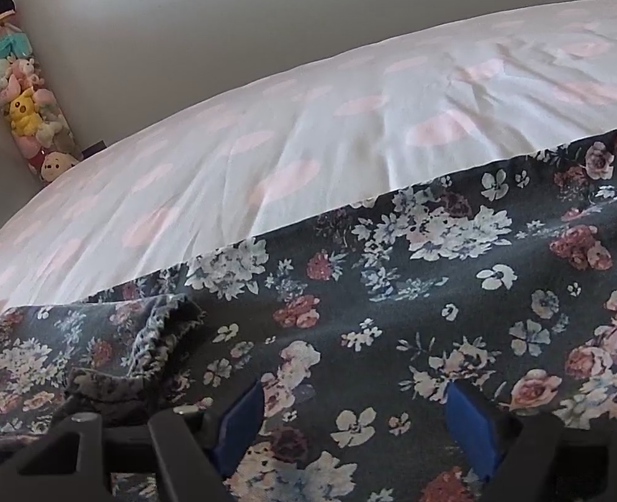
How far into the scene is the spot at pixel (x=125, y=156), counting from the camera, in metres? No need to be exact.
approx. 0.81 metres
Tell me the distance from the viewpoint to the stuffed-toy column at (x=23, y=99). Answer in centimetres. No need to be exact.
approx. 162 centimetres
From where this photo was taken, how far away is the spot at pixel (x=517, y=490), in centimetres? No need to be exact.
approx. 6 centimetres
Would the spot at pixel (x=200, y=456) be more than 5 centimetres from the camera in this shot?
yes
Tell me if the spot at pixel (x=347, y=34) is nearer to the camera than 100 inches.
yes
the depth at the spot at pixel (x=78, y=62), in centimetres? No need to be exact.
approx. 171 centimetres
